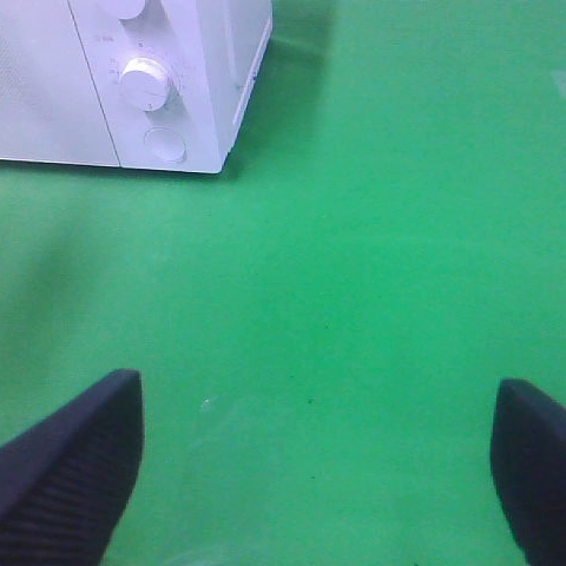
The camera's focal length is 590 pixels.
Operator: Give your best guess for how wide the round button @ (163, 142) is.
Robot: 3.3 cm.
